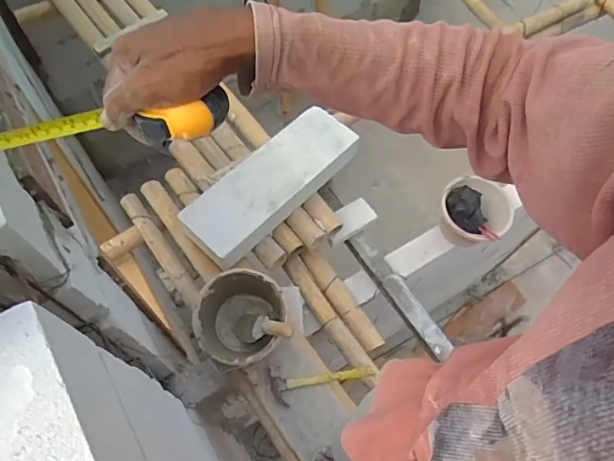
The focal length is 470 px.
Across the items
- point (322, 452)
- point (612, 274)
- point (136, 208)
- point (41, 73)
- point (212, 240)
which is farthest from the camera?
point (41, 73)

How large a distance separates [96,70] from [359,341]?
1949 millimetres

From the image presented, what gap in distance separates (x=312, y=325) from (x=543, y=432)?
1.224m

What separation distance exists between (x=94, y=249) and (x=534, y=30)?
5.729 ft

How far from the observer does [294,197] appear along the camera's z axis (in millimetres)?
1462

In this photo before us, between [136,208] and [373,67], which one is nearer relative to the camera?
[373,67]

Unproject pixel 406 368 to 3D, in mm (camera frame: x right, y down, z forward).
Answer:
(109, 151, 520)

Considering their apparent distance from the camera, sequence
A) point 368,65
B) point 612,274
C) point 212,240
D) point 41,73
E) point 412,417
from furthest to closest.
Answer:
point 41,73
point 212,240
point 412,417
point 368,65
point 612,274

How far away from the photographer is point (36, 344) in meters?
0.496

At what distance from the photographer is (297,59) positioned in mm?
340

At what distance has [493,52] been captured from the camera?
346mm

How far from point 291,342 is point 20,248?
773mm

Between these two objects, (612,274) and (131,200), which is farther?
(131,200)

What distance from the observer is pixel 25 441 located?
454 mm

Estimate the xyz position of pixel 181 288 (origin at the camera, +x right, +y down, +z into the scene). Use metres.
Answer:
(-0.370, 0.171, 1.394)

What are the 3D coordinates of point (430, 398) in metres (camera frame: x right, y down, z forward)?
(0.106, 0.144, 0.407)

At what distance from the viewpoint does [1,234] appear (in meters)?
0.562

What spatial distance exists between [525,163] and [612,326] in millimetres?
143

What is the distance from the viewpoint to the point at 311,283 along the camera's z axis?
4.910ft

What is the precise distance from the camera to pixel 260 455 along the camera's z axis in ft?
8.630

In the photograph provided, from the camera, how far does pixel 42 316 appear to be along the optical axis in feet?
1.739

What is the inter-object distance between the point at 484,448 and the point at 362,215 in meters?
1.221

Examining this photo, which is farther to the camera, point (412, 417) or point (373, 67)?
point (412, 417)
